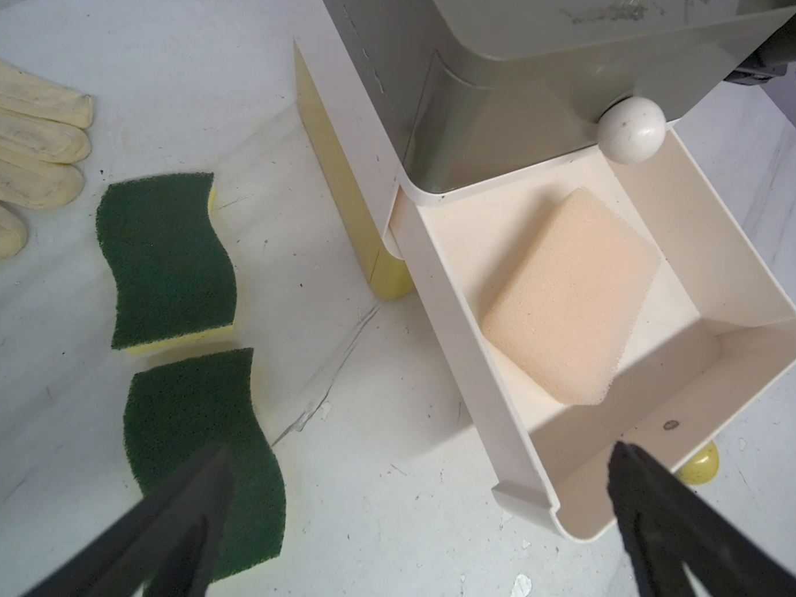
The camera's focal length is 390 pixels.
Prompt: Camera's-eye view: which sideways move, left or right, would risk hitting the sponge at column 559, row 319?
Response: right

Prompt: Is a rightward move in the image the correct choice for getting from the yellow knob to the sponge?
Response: no

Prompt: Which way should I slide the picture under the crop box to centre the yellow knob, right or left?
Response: left

